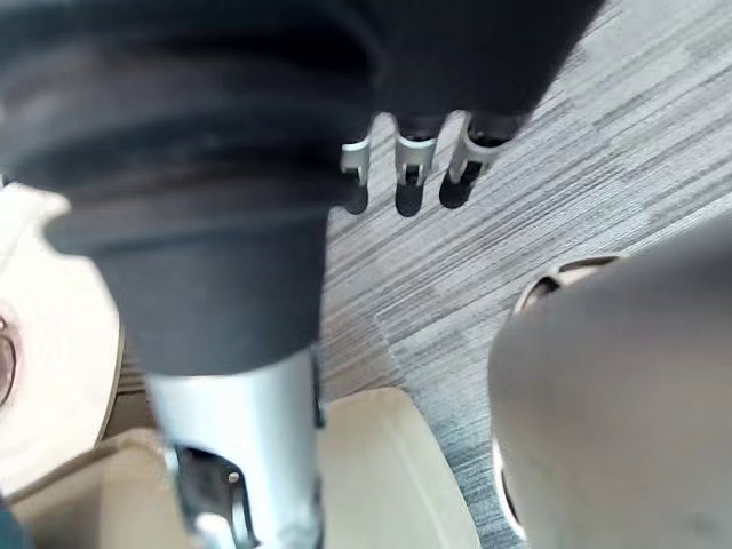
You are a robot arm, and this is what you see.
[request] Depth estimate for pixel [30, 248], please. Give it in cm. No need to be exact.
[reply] 55 cm
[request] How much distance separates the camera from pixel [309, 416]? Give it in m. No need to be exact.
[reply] 0.09 m
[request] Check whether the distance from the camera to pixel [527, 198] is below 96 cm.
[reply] Yes
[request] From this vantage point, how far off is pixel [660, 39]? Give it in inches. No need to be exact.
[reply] 19 in
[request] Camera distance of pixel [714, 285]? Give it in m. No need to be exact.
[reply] 0.08 m
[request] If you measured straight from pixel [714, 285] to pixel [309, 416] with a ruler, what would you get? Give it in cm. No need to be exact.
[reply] 10 cm
